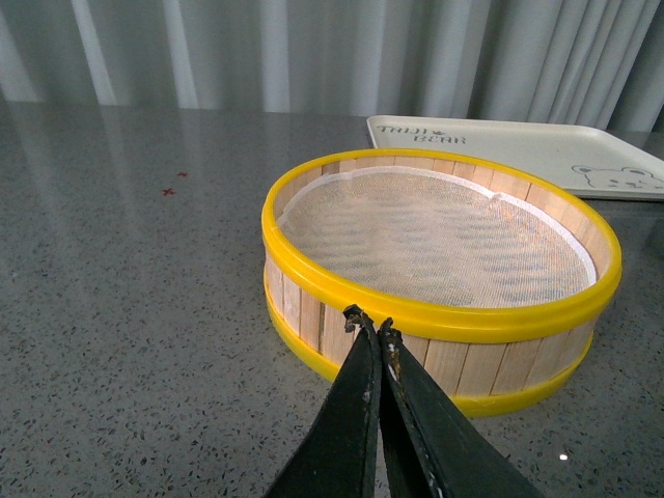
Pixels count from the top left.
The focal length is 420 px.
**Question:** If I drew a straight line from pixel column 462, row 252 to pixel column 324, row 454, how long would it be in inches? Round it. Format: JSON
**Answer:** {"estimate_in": 10}

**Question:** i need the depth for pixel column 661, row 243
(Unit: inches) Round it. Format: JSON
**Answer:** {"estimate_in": 15}

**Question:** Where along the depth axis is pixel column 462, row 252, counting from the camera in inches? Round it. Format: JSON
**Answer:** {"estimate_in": 11}

